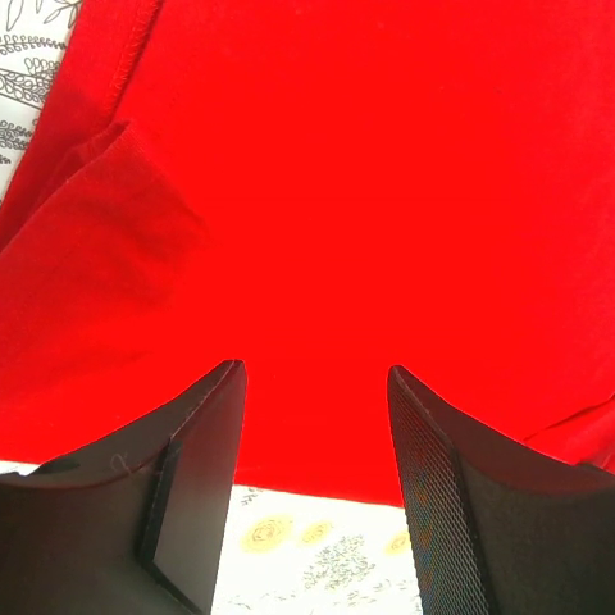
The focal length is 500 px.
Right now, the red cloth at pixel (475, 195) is 13.4 centimetres from the gripper tips.
